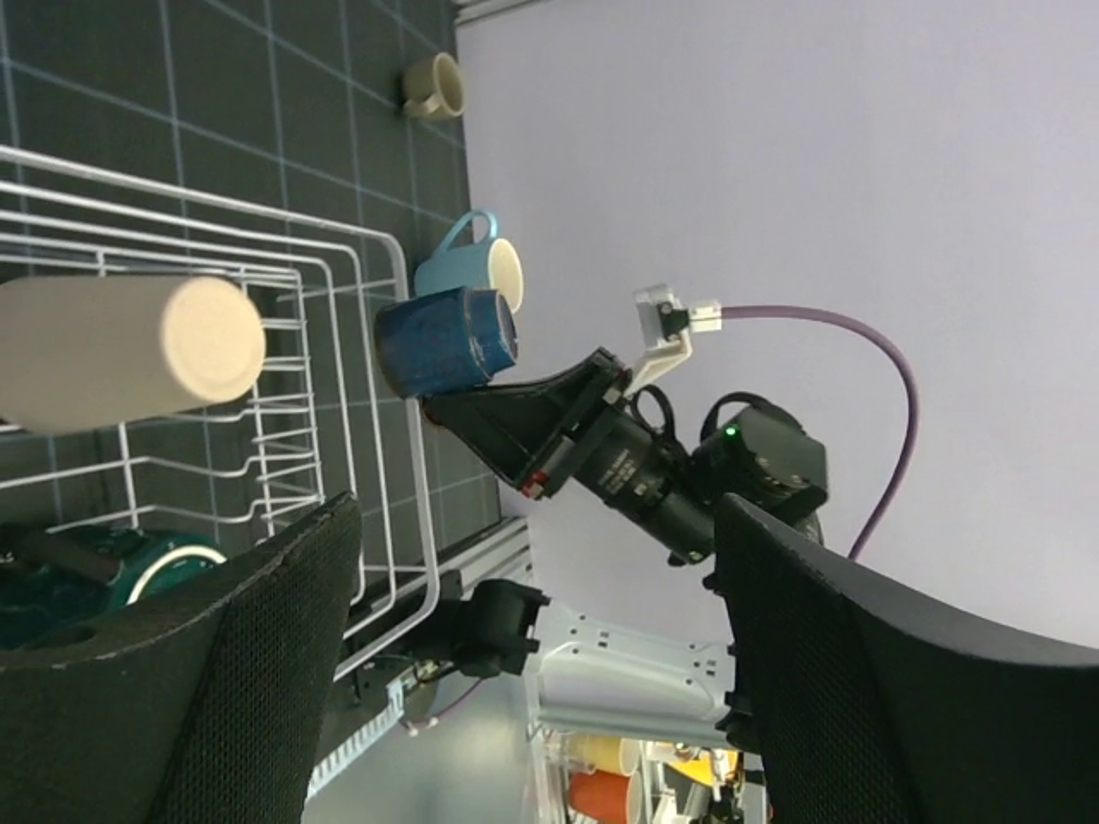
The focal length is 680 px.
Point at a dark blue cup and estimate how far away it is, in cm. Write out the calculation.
Position in the image: (443, 342)
Opposite edges: (378, 356), (514, 327)
Size in pixels = √((514 − 378)² + (356 − 327)²) = 139 px
Physical size ≈ 8.8 cm
Depth = focal length × physical size ÷ size in pixels = 680 × 8.8 ÷ 139 = 43.1 cm
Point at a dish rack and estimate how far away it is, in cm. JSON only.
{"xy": [74, 218], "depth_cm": 41.2}
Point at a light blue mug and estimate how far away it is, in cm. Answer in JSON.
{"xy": [483, 265], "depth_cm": 71.1}
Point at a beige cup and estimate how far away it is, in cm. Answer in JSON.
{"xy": [433, 84], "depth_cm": 73.3}
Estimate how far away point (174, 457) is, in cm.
46.7
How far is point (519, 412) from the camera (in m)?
0.43
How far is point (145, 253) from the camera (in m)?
0.45
